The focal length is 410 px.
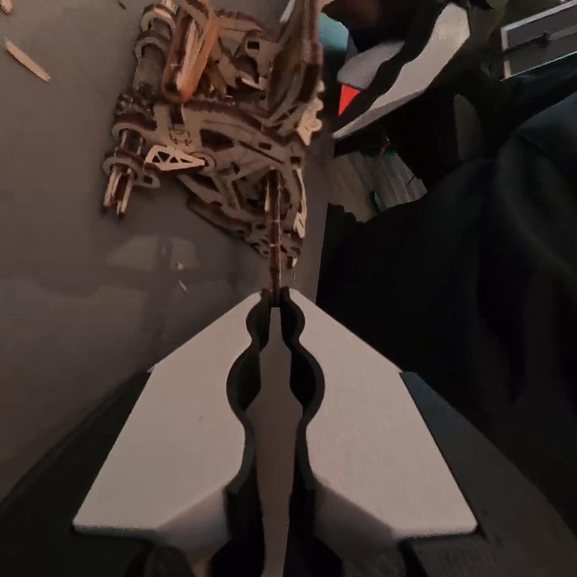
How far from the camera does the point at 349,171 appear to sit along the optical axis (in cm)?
49.5

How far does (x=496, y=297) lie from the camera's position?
0.232 metres

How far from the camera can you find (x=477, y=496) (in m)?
0.065

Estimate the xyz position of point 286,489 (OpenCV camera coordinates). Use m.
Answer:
(-0.001, 0.098, 0.191)

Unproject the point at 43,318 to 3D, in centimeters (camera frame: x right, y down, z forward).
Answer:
(-6.5, 0.9, 10.8)

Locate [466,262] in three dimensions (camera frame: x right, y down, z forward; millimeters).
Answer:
(105, -14, 252)

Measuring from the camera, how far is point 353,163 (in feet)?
1.763

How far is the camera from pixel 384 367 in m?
0.096

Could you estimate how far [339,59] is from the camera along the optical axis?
0.341m

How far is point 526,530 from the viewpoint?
0.060 m

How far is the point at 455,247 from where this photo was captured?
0.863ft

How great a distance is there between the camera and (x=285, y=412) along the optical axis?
201 millimetres
